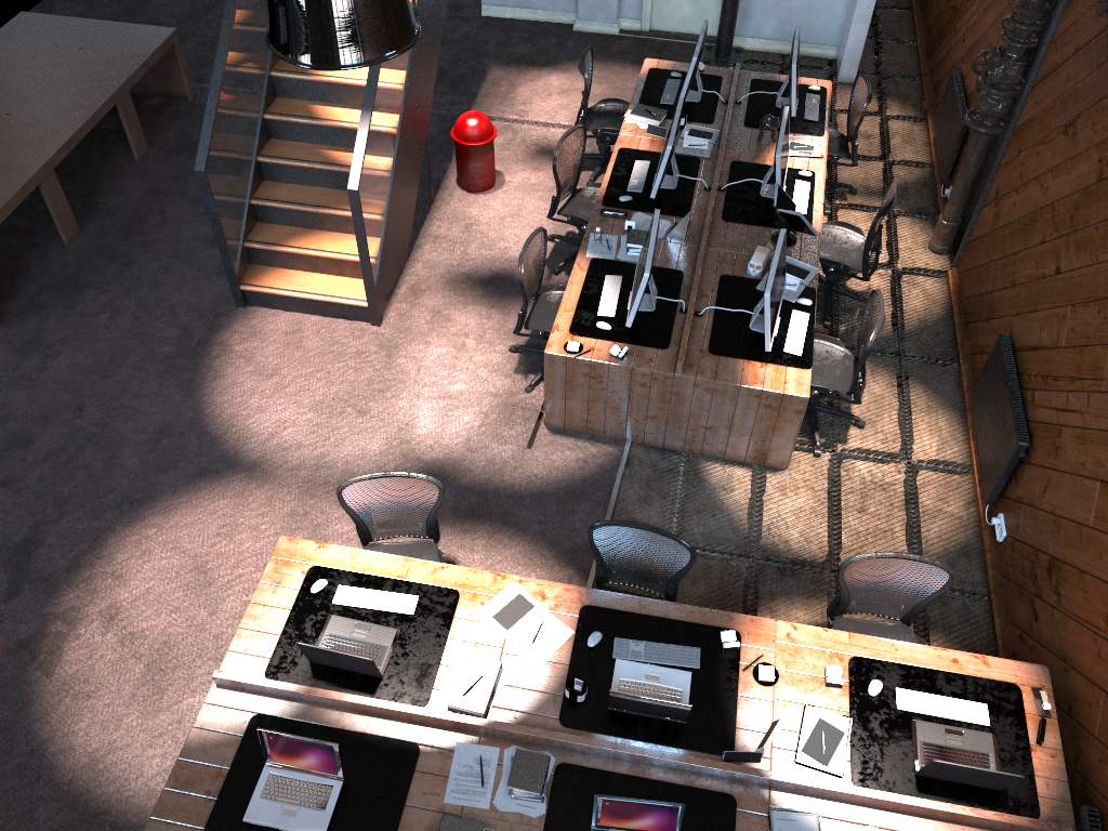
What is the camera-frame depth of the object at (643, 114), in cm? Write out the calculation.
Opposite edges: (625, 112), (662, 120)
True size across the view ≈ 32.8 cm
Size in pixels = √((662 - 625)² + (120 - 112)²) = 38 px
Focal length ≈ 960 px
Depth = focal length · true size / size in pixels = 960 · 32.8 / 38 = 828.6 cm
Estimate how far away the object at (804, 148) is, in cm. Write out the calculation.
Opposite edges: (788, 145), (824, 147)
True size across the view ≈ 30.3 cm
Size in pixels = √((824 - 788)² + (147 - 145)²) = 36 px
Depth = focal length · true size / size in pixels = 960 · 30.3 / 36 = 808.0 cm
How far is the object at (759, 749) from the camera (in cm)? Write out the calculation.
Opposite edges: (722, 757), (778, 722)
True size across the view ≈ 31.3 cm
Size in pixels = √((778 - 722)² + (757 - 722)²) = 66 px
Depth = focal length · true size / size in pixels = 960 · 31.3 / 66 = 455.3 cm
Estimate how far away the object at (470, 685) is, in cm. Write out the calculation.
Opposite edges: (482, 654), (465, 715)
True size across the view ≈ 31.5 cm
Size in pixels = √((482 - 465)² + (715 - 654)²) = 63 px
Depth = focal length · true size / size in pixels = 960 · 31.5 / 63 = 480.0 cm
